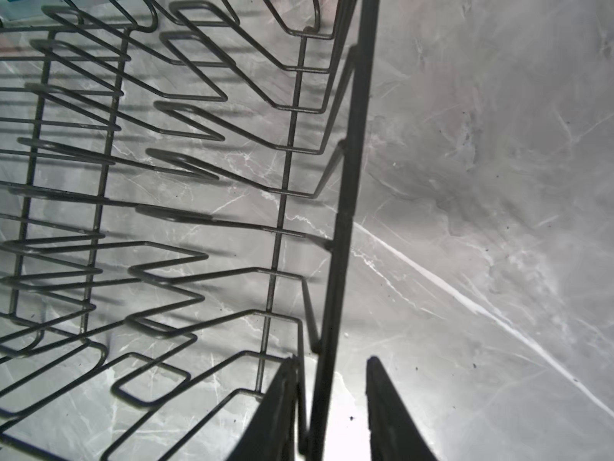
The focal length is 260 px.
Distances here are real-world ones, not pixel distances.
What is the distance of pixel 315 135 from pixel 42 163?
0.252 meters

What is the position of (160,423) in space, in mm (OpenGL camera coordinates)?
(-112, -140, -216)

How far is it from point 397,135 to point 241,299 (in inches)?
6.18

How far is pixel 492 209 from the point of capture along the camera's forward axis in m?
0.153

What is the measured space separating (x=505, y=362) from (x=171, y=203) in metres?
0.256

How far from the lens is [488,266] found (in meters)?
0.153

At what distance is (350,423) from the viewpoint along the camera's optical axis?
0.575 feet

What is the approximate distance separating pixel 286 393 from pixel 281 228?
125 mm

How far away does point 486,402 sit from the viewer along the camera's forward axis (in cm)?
15.2

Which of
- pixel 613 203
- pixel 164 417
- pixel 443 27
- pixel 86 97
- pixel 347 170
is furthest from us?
pixel 86 97

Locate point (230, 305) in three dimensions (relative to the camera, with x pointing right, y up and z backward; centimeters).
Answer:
(-5.6, -5.2, -20.0)

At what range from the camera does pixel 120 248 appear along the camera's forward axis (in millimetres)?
227

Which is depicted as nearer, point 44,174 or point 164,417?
point 164,417

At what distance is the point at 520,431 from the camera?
14.7 centimetres

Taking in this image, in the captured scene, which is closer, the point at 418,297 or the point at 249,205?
the point at 418,297

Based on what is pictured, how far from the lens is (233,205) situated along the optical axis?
0.201 metres

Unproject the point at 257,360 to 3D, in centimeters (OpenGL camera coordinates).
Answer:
(-3.4, -8.8, -19.4)

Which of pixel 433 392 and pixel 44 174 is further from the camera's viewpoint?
pixel 44 174

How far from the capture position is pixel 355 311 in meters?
0.175

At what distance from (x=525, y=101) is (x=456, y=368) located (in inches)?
6.48

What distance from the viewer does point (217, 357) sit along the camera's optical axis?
203 millimetres

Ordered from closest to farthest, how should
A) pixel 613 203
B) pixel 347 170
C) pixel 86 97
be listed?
pixel 347 170 → pixel 613 203 → pixel 86 97

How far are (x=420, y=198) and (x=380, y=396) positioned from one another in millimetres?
127
